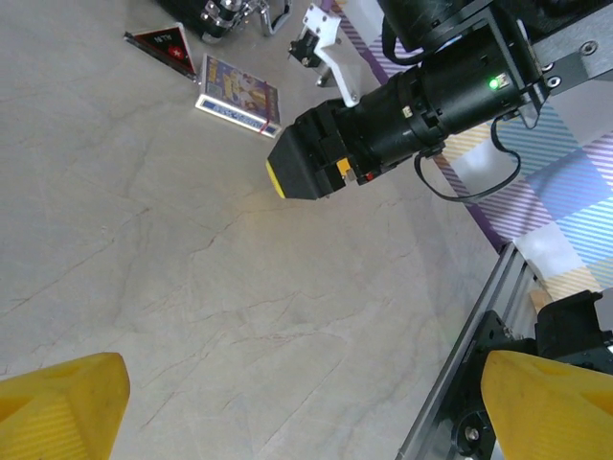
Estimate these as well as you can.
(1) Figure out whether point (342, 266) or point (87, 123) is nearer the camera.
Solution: Point (87, 123).
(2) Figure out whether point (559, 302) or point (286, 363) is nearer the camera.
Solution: Point (286, 363).
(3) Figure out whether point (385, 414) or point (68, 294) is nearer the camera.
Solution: Point (68, 294).
